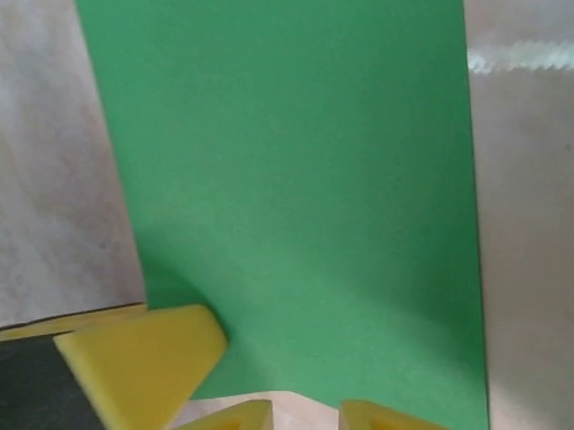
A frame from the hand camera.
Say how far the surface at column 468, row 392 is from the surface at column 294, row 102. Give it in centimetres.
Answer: 7.0
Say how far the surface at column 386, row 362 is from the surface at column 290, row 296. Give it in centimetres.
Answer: 3.0
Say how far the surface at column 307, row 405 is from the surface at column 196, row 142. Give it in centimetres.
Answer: 7.7
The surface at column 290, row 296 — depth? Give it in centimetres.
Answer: 13.0
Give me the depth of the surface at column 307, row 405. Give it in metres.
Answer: 0.137
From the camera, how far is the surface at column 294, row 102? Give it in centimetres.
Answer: 11.1
